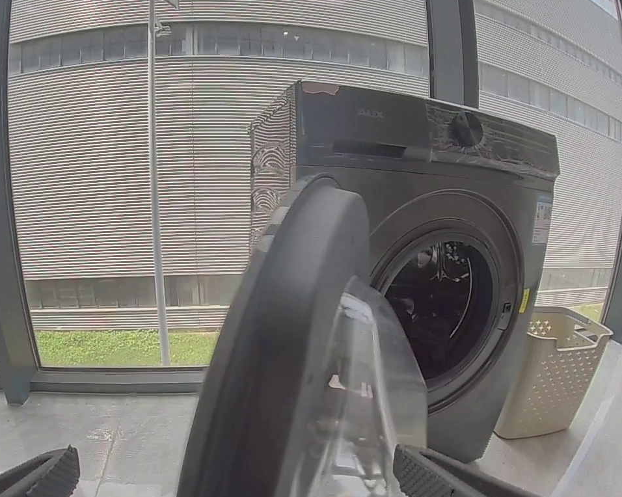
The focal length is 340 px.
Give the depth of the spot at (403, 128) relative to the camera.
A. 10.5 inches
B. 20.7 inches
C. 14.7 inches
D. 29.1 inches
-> B.
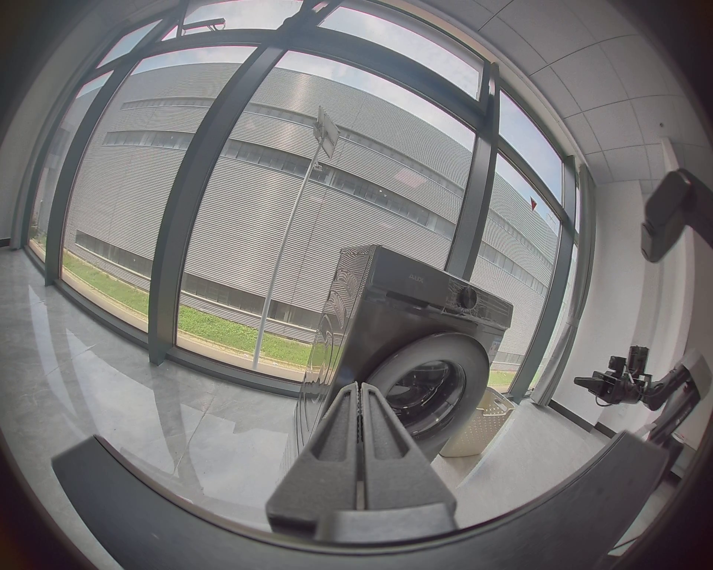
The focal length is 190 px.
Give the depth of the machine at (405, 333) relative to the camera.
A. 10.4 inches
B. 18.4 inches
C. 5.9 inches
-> B.
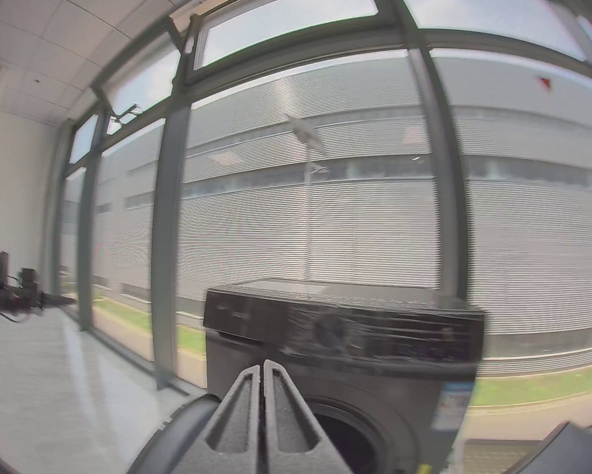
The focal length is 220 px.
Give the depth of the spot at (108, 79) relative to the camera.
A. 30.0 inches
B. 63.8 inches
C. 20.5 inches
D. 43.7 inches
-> B.
